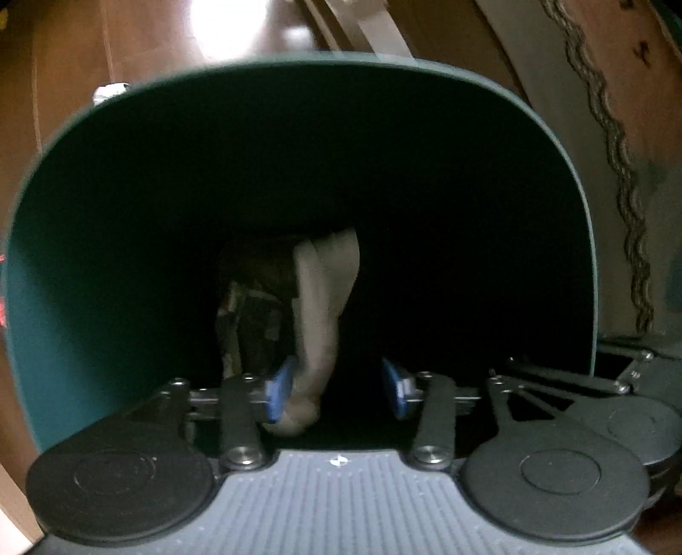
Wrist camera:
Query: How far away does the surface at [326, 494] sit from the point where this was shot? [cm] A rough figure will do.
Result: 5 centimetres
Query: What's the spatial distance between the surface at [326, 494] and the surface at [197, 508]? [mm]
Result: 24 millimetres
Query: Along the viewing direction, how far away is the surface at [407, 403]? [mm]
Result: 95 millimetres
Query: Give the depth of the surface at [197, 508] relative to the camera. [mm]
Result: 40 millimetres
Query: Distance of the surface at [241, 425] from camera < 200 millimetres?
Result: Yes
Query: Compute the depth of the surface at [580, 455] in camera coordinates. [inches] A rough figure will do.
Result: 2 inches
